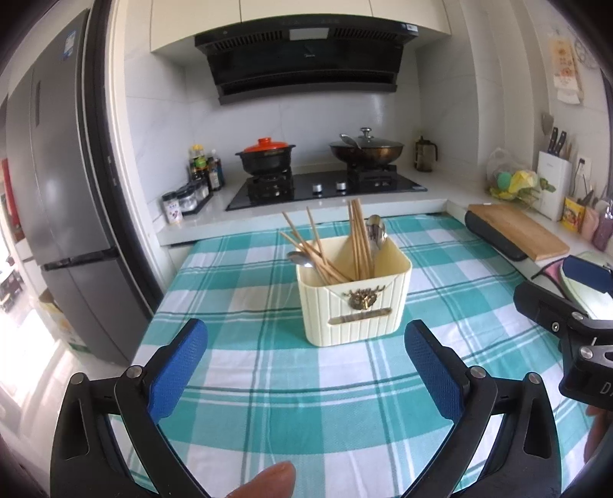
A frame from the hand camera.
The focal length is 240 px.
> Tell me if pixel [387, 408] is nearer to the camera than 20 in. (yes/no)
Yes
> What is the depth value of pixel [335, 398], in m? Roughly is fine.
Roughly 0.28 m
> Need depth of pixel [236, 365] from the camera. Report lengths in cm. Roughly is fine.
Roughly 34 cm
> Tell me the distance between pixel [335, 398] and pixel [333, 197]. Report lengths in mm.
Roughly 654 mm
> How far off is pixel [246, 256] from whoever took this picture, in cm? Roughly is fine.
Roughly 62 cm
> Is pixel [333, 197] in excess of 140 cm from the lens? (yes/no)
No
